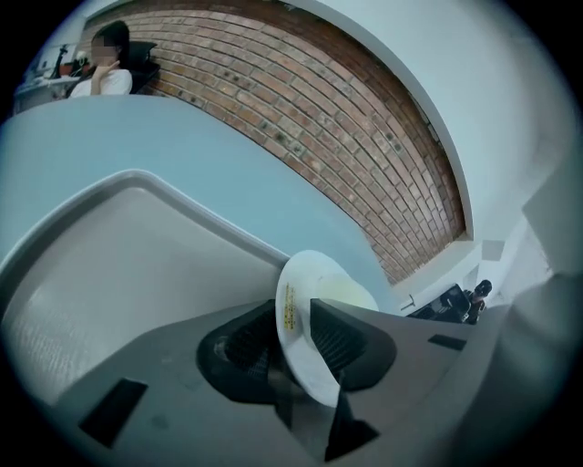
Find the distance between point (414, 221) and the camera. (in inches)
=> From the lens, point (414, 221) is about 29.5 in away.
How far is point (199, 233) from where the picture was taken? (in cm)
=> The range from the camera to point (199, 233) is 11.5 cm.
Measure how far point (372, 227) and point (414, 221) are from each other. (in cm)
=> The vector from point (372, 227) to point (414, 221) has a length of 32.0 cm.
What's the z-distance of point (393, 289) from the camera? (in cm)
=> The z-distance from the camera to point (393, 289) is 112.3 cm.
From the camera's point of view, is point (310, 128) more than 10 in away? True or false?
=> true
